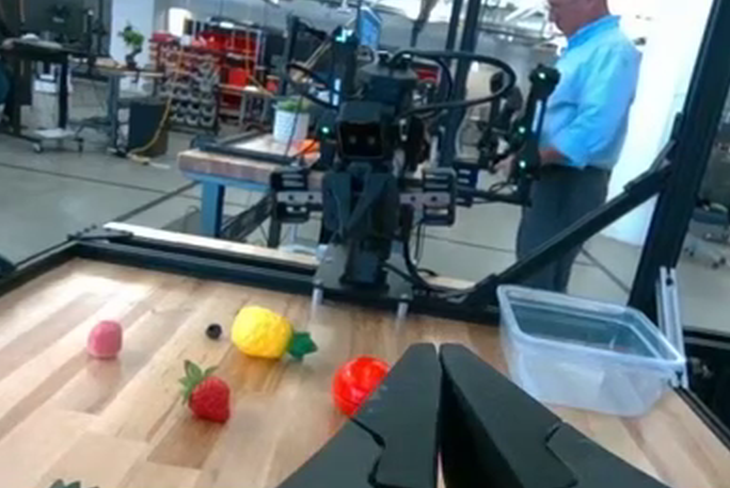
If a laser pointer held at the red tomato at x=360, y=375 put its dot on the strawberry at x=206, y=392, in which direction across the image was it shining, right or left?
Left
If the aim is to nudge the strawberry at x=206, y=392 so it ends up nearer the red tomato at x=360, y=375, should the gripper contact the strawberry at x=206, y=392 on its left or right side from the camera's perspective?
Left
